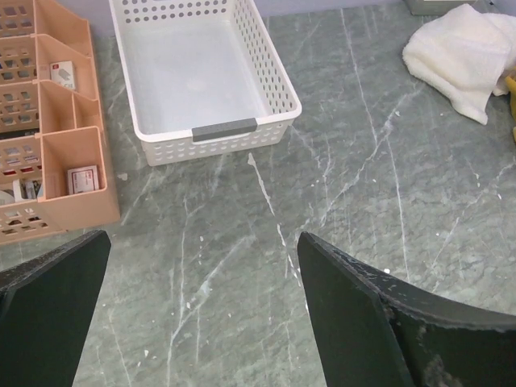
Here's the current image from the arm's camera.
finger-to-basket at (215, 102) gap = 42 centimeters
